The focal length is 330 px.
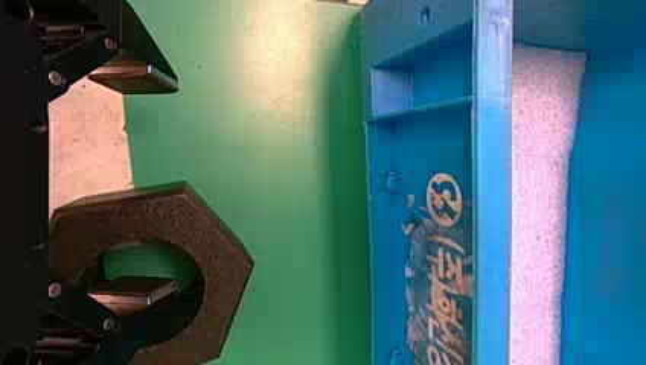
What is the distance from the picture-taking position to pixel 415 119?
195 millimetres

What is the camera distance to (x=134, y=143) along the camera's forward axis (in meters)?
0.181

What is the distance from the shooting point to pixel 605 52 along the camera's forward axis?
272 mm

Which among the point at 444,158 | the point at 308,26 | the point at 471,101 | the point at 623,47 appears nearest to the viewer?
the point at 471,101

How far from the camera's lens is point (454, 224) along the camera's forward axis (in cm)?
17.8

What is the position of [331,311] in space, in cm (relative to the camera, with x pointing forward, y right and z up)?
(23.3, 0.5, -8.9)

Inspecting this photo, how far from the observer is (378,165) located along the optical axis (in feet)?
0.734

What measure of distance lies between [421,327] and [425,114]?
0.137m

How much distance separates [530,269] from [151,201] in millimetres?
314

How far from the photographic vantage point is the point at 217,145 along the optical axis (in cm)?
19.6

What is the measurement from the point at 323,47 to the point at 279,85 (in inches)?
1.54

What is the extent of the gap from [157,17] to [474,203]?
0.623ft

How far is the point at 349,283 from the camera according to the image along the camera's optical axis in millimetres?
236

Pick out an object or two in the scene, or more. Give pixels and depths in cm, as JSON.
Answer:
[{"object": "black hexagonal nut", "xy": [223, 263], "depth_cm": 15.6}]

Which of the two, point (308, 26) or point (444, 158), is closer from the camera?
point (444, 158)

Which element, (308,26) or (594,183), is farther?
(594,183)

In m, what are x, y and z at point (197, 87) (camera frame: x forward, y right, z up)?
(0.190, -0.074, 0.057)

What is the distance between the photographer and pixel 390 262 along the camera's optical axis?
0.228 metres
